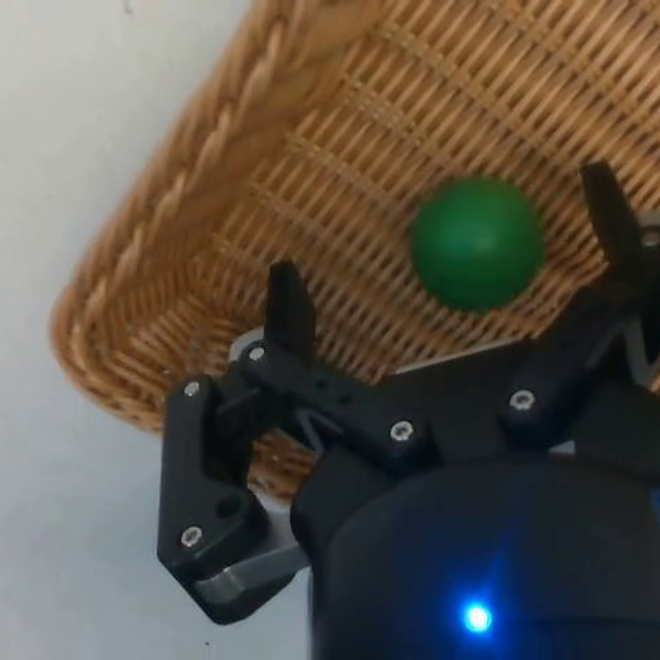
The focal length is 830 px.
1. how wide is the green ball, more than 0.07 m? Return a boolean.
False
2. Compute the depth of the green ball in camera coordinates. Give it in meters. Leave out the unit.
0.264
